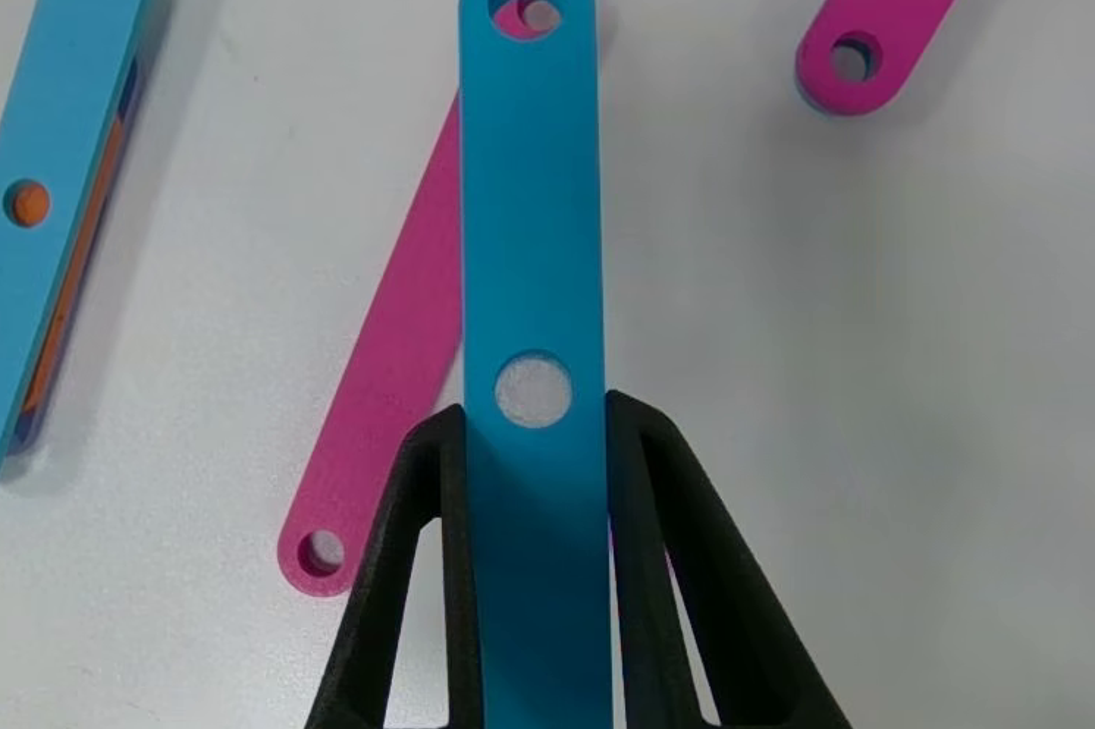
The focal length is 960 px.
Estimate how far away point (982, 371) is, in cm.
18.0
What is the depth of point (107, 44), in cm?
18.0
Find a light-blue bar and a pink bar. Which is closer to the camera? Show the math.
Light-blue bar: pixel (536, 231), depth ~ 12.6 cm
Pink bar: pixel (395, 360), depth ~ 18.2 cm
Comparison: 12.6 < 18.2
Answer: light-blue bar
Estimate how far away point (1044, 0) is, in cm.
17.9
